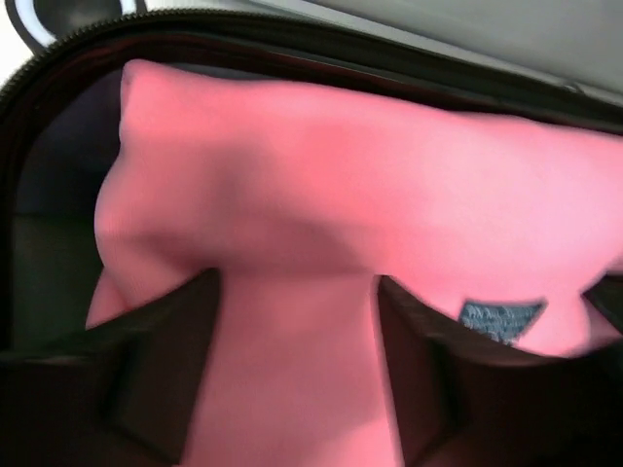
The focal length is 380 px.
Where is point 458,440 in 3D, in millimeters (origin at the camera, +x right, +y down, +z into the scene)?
(27, 38, 71)

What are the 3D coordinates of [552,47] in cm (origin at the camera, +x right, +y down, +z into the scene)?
(22.1, -17.4, 34.6)

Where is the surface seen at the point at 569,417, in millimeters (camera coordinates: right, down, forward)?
(30, 21, 44)

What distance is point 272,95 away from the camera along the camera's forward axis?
0.425 ft

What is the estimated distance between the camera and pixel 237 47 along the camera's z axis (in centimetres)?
12.4

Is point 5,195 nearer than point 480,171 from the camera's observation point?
Yes

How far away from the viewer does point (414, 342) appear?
0.097 m

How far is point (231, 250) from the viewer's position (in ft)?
0.438

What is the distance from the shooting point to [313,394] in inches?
6.08

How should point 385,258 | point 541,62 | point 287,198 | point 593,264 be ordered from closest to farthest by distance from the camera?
point 287,198 → point 385,258 → point 593,264 → point 541,62

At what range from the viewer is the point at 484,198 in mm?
168

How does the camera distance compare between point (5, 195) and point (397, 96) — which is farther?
point (397, 96)

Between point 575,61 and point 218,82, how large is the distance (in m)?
0.399

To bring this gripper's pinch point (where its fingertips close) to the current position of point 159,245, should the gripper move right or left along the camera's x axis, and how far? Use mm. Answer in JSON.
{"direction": "left", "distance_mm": 42}

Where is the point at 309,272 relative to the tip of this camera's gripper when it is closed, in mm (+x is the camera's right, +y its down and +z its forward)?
(5, -2, 4)

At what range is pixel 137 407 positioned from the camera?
8.5 centimetres

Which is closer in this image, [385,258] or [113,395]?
[113,395]

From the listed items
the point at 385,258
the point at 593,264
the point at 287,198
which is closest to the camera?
the point at 287,198

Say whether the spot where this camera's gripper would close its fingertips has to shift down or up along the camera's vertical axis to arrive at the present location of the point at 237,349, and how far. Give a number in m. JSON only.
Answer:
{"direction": "down", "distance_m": 0.026}

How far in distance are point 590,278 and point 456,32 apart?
0.751 ft

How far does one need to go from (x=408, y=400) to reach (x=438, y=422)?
0.025 metres

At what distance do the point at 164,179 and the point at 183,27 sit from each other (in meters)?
0.047

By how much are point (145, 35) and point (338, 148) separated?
71mm

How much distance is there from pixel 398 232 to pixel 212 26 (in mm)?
101

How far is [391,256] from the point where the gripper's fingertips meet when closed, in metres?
0.042

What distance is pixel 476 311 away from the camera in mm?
186

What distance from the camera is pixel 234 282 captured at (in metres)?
0.144
